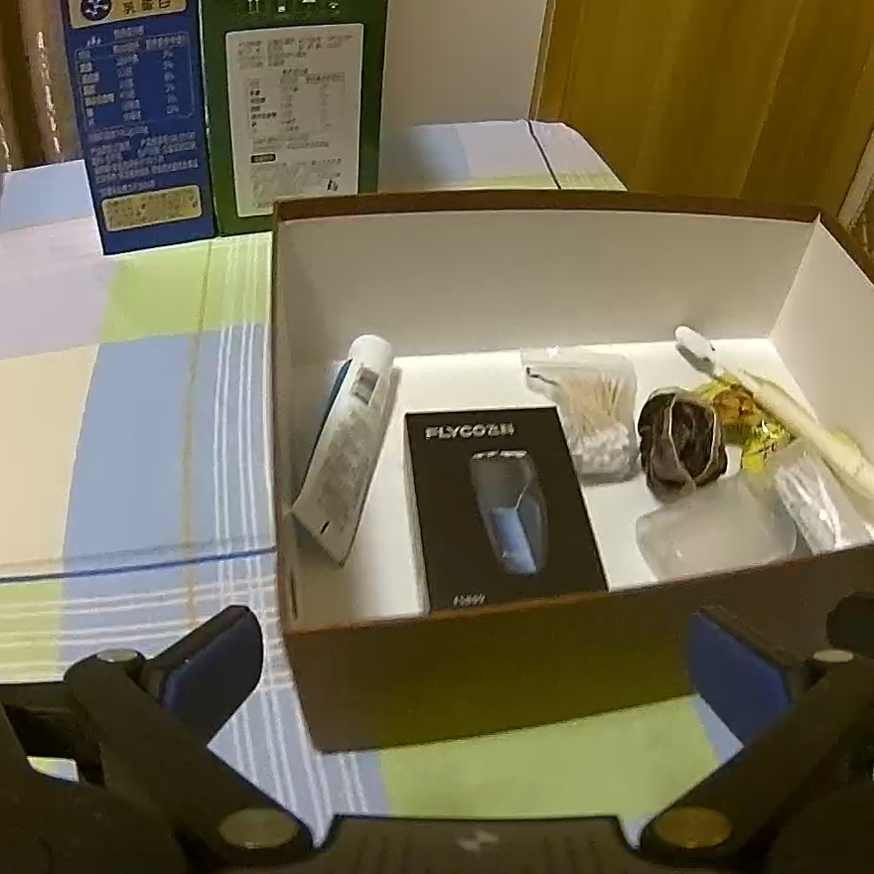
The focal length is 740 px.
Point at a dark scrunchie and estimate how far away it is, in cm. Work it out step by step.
Location: (680, 439)
Edges: (669, 391), (691, 491)
Apparent size = √((691 − 669)² + (491 − 391)²) = 102 px
Actual size ≈ 5.4 cm
Distance from the camera = focal length × actual size ÷ apparent size = 740 × 5.4 ÷ 102 = 39.2 cm
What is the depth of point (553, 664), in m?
0.255
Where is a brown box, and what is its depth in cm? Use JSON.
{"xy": [543, 204], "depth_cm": 39.1}
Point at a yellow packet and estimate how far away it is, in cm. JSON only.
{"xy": [757, 423], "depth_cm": 42.4}
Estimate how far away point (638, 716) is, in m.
0.316
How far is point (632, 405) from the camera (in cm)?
43.0
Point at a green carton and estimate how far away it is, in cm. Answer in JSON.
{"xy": [294, 91], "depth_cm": 45.7}
